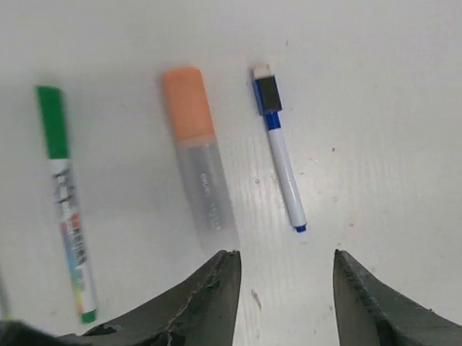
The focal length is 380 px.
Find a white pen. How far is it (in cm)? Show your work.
Location: (264, 83)
Edge pixels: (260, 65), (299, 231)
Span in the image = √((299 - 260)² + (231 - 65)²) = 171 px
Physical span ≈ 11.3 cm
Depth = focal length · physical span / span in the image = 380 · 11.3 / 171 = 25.1 cm
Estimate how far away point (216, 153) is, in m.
0.23
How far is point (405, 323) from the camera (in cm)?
8.0
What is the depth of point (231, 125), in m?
0.25
